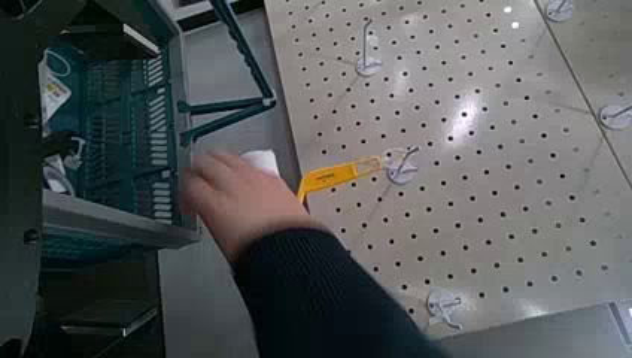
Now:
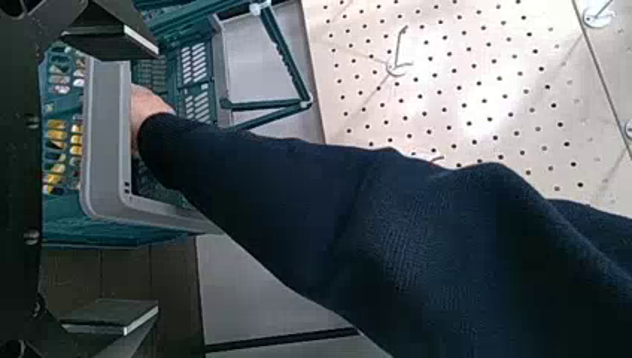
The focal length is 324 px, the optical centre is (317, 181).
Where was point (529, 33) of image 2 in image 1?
[496, 29]
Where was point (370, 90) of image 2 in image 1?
[340, 92]
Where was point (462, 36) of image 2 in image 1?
[430, 34]
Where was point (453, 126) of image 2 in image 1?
[428, 123]
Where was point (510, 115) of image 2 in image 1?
[484, 109]
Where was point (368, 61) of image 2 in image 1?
[337, 64]
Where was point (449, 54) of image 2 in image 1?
[418, 52]
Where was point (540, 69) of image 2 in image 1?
[509, 63]
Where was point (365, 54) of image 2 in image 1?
[333, 57]
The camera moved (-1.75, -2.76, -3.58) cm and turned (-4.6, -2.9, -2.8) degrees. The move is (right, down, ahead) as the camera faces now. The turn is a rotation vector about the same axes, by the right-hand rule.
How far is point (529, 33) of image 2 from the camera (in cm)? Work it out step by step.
Match in image 1: (496, 29)
Lens distortion: small
Corrected for the turn = (496, 29) rotated by (4.6, 2.9, 2.8) degrees = (535, 1)
Shift in y = 1 - 33 = -32 px
Pixels from centre = 1 - 181 = -180 px
Depth = (focal length × move down - pixels from centre × move ahead) / shift = (324 × (-2.76) - (-180) × (-3.58)) / (-32) = (-894.24 - 644.4) / (-32) = -1538.64 / (-32) = 48.1 cm
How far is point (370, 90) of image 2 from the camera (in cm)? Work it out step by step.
Match in image 1: (340, 92)
Lens distortion: small
Corrected for the turn = (340, 92) rotated by (4.6, 2.9, 2.8) degrees = (362, 64)
Shift in y = 64 - 90 = -26 px
Pixels from centre = 64 - 181 = -117 px
Depth = (focal length × move down - pixels from centre × move ahead) / shift = (324 × (-2.76) - (-117) × (-3.58)) / (-26) = (-894.24 - 418.86) / (-26) = -1313.1 / (-26) = 50.5 cm
